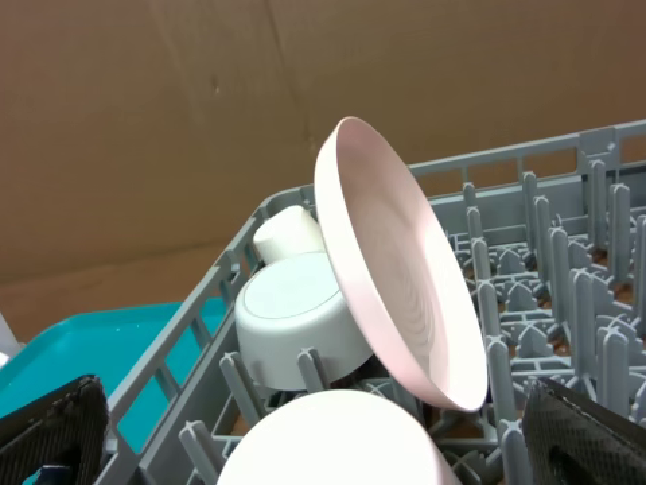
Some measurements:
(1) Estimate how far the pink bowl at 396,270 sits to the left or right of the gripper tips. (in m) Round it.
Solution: right 0.05 m
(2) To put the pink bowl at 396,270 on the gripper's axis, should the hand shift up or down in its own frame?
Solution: down
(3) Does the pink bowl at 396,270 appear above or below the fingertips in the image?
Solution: above
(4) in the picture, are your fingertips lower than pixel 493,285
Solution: yes
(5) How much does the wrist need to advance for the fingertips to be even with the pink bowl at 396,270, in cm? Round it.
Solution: 19 cm
